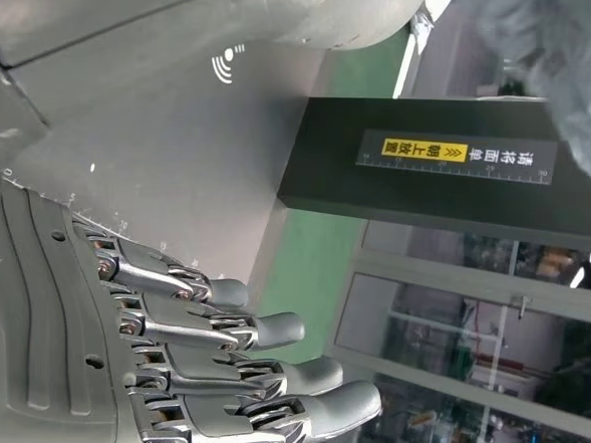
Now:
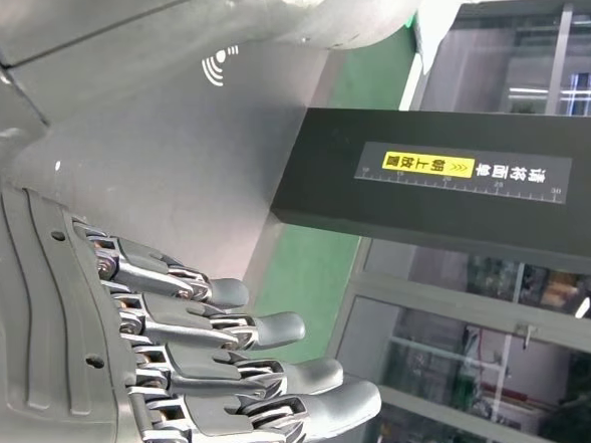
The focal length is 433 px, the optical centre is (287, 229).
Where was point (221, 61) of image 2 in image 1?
[229, 60]
